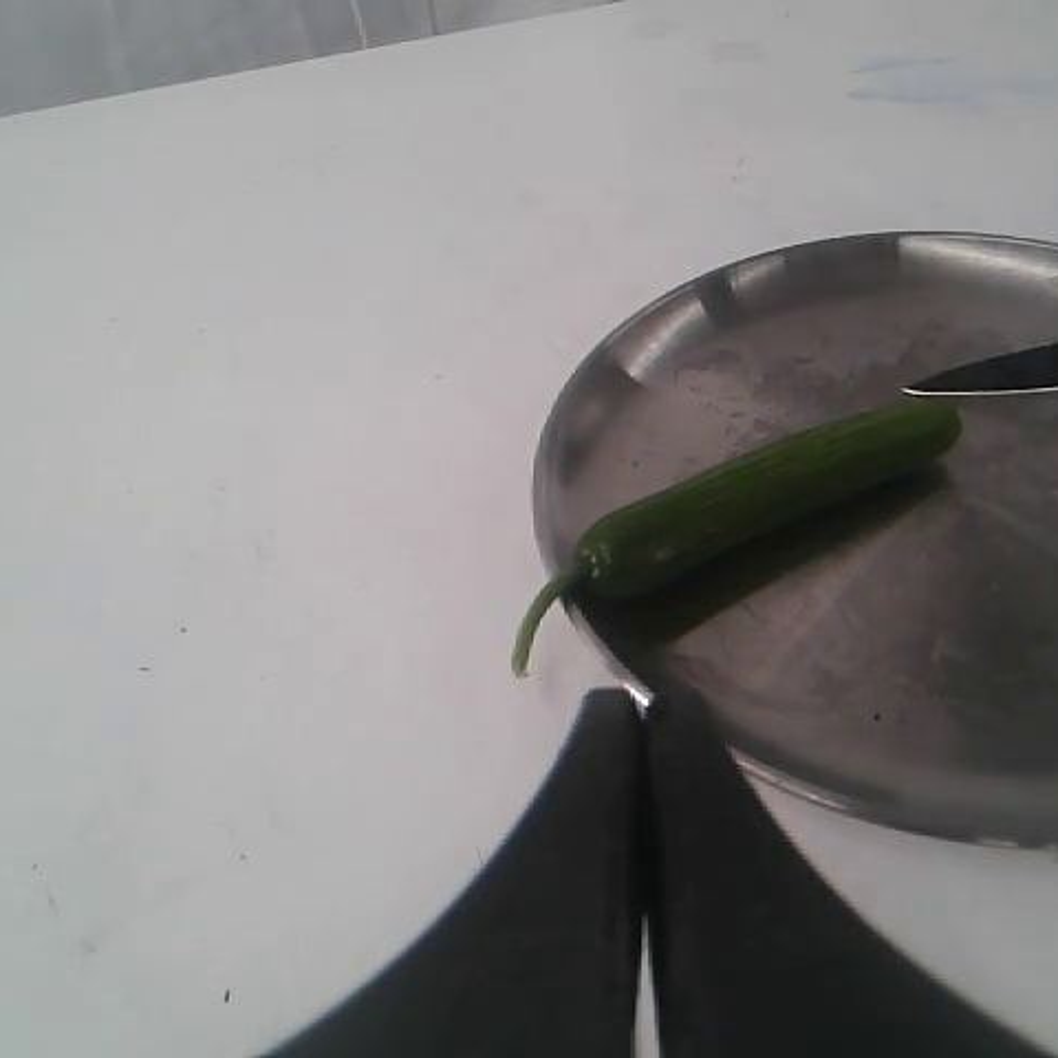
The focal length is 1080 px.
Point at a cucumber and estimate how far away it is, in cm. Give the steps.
Position in the image: (799, 474)
Endpoints: (525, 615), (935, 401)
Apparent size = sqrt((935 - 525)**2 + (615 - 401)**2) = 462 px
Actual size ~ 14.3 cm
Distance from the camera = focal length * actual size / apparent size = 1080 * 14.3 / 462 = 33.4 cm
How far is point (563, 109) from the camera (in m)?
0.601
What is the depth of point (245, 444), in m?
0.382
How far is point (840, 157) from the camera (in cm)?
52.2
